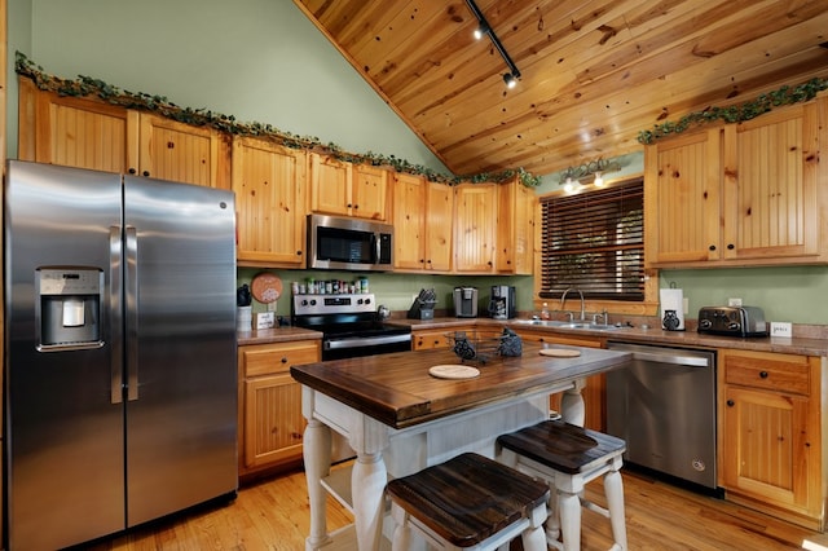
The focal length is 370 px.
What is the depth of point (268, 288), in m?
3.064
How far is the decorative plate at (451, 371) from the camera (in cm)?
142.4
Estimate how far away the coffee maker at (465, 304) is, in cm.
403.1
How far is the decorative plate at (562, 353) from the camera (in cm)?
184.7
